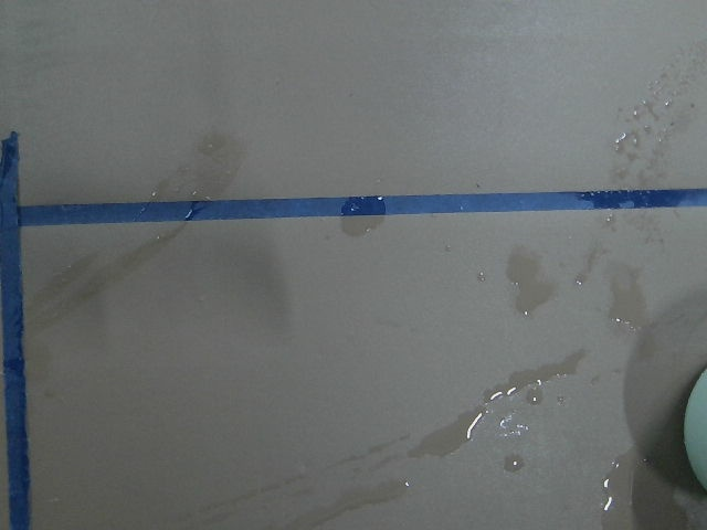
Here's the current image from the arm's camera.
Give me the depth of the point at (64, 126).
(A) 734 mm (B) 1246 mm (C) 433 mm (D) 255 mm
D
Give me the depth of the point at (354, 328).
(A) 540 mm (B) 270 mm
B
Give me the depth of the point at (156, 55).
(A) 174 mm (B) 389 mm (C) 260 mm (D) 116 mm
C
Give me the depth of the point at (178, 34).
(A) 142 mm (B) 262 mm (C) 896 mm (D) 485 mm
B
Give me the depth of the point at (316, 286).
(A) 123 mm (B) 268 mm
B
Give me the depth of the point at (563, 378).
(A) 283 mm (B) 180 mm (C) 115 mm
A
